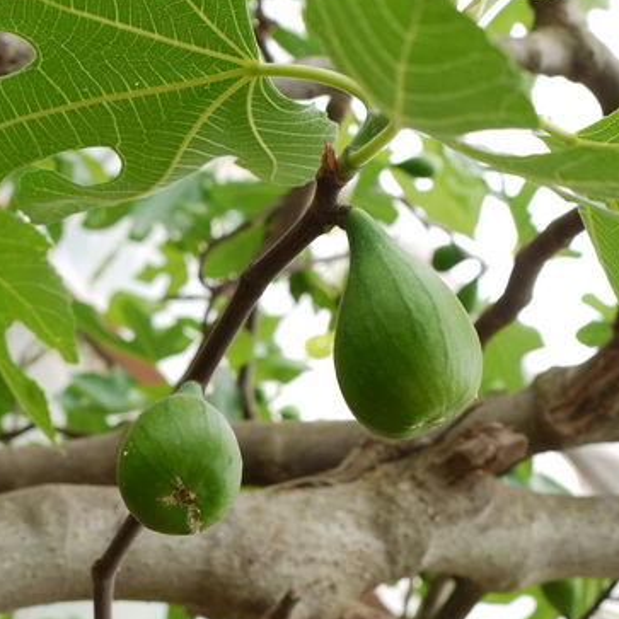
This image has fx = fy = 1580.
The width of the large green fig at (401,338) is 4.2 cm.
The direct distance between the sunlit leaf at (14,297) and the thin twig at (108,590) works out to 21.5 cm.
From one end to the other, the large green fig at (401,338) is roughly 6.8 cm.
